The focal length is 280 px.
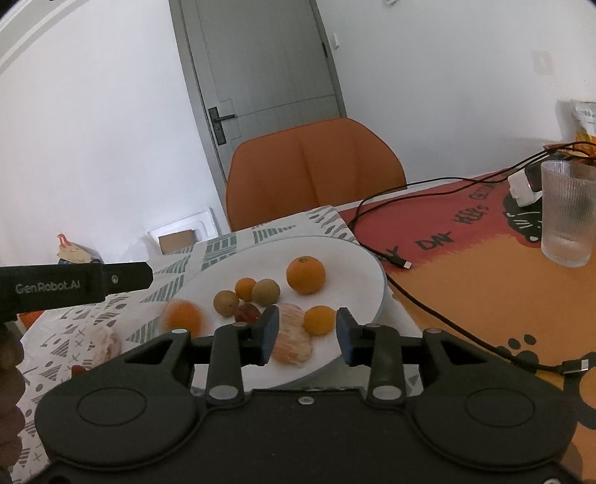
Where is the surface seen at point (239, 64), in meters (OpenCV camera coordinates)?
(-0.399, -1.084, 1.366)

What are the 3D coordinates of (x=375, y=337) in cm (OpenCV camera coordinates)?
(2.3, 3.1, 8.7)

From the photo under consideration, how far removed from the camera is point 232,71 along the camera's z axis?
1.375m

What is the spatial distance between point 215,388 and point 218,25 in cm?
188.0

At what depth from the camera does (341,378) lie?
0.181 m

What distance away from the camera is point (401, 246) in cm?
33.7

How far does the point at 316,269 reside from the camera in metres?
0.265

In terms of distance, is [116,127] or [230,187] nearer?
[230,187]

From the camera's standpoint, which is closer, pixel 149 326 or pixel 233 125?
pixel 149 326

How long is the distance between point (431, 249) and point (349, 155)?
50.6cm

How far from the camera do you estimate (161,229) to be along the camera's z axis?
1634 millimetres

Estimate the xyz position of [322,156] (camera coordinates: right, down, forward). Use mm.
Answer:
(44, -254, 758)

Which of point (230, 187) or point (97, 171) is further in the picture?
point (97, 171)

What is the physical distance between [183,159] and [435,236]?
5.220 ft

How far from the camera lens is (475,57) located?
51.1cm

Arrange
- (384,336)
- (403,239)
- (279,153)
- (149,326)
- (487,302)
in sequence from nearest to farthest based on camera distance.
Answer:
1. (384,336)
2. (487,302)
3. (149,326)
4. (403,239)
5. (279,153)

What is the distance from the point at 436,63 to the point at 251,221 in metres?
0.760

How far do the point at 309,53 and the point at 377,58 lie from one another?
622 mm

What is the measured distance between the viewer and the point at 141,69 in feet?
4.070

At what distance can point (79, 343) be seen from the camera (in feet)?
0.895

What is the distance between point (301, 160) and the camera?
2.492 feet

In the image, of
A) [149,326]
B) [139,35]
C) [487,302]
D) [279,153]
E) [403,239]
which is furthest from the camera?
[139,35]

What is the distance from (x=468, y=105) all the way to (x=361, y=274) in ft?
2.376
